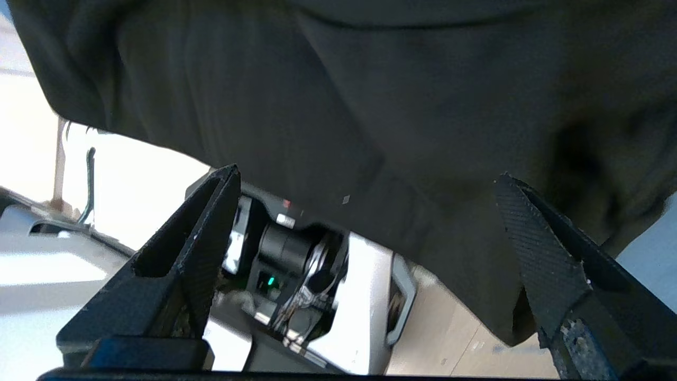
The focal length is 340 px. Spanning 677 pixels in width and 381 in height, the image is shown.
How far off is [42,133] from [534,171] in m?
1.62

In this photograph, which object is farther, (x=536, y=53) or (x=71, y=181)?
(x=71, y=181)

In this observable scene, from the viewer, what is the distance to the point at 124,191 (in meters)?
1.23

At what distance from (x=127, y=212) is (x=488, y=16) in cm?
135.6

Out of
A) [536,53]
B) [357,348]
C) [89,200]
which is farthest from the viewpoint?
[89,200]

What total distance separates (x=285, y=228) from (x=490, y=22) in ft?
2.12

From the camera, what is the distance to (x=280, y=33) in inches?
9.64

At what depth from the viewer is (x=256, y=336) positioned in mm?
324

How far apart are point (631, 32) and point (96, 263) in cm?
48.5

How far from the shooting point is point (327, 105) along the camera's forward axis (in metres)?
0.24

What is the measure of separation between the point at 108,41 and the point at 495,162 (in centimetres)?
34.5

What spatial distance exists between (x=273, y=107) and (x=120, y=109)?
0.21 metres

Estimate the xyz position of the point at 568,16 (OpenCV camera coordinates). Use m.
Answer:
(0.119, -0.091, 0.176)

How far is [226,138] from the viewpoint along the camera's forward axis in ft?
0.99

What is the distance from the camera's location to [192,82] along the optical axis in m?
0.29

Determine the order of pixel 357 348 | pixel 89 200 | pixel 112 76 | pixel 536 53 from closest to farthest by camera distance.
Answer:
pixel 536 53 < pixel 112 76 < pixel 357 348 < pixel 89 200

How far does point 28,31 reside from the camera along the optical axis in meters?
0.30

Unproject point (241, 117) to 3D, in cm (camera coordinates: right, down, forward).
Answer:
(-8.0, -6.0, 27.9)

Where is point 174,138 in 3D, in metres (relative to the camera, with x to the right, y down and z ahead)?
(-0.170, -0.054, 0.348)

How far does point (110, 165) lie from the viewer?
4.104ft

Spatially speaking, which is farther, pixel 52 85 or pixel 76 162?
pixel 76 162

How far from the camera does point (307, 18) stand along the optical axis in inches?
8.95

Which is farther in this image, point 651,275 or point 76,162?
point 76,162
